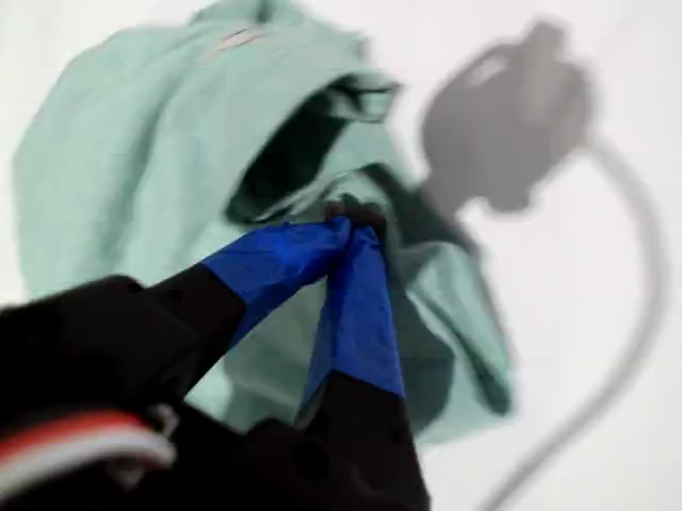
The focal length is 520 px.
1. Quick one: depth of the point at (393, 126)? A rough figure will do.
240 millimeters
2. Say the depth of the point at (596, 34). A rough figure will do.
220 millimeters
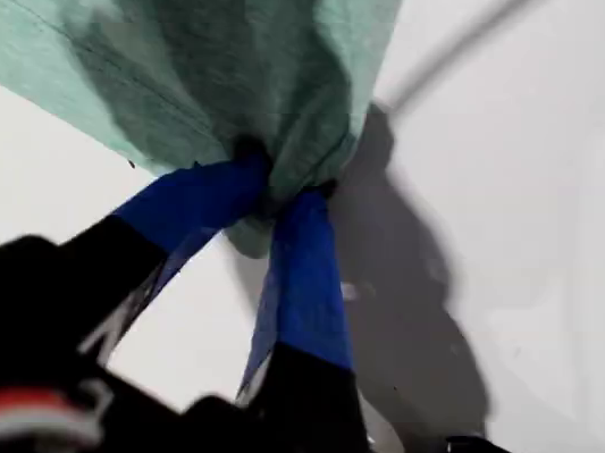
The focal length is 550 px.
3. Quick one: depth of the tshirt at (207, 41)? A rough figure will do.
137 millimeters
4. Say the depth of the point at (374, 343). A rough figure will do.
206 millimeters
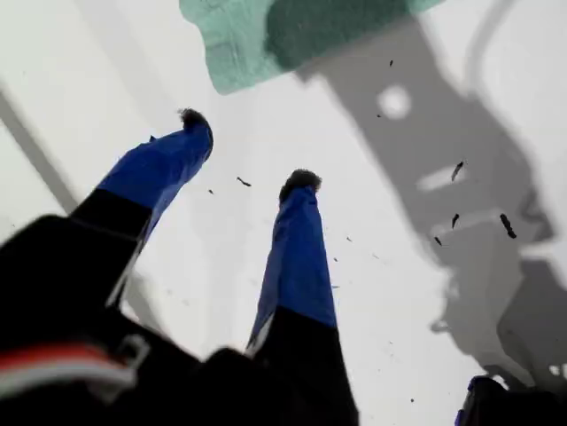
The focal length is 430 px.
5. Quick one: depth of the point at (265, 121)? A rough figure will do.
255 millimeters
6. Say the depth of the tshirt at (240, 45). A rough figure will do.
235 millimeters
